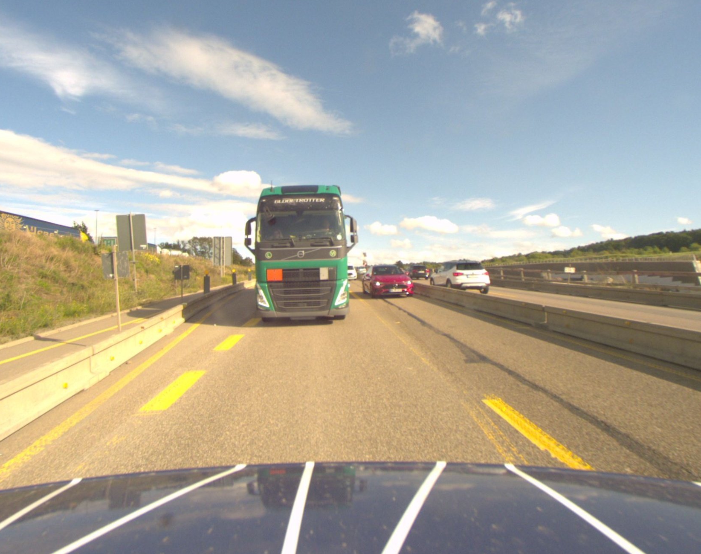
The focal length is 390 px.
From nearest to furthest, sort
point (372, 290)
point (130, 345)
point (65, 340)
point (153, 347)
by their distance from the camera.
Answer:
point (130, 345) → point (153, 347) → point (65, 340) → point (372, 290)

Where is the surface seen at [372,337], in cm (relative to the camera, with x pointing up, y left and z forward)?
(-134, -44, 888)

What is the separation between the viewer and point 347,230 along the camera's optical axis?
10.6 m

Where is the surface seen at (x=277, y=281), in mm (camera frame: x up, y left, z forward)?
(-114, 1856, 9461)

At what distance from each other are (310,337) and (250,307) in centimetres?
768

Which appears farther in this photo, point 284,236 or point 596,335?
point 284,236

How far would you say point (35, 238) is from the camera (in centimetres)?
1937

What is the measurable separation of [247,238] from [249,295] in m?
12.9

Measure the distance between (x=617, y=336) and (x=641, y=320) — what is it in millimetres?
5358

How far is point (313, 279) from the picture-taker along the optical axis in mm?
10180

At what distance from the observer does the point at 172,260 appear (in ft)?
123

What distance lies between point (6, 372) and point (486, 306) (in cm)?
1120

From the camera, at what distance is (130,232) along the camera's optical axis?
1599cm

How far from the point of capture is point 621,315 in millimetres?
11705

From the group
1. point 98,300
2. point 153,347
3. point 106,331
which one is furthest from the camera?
point 98,300

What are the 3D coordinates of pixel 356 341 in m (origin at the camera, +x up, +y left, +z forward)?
(-1.37, -0.07, 8.40)

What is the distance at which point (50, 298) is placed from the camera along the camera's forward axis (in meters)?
15.2

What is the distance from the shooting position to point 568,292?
20.3 m

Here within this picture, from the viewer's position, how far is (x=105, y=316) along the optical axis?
479 inches

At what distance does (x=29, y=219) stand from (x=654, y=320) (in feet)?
163

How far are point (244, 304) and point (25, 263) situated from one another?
10441mm

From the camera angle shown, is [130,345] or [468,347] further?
[468,347]

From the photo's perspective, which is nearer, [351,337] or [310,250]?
[351,337]
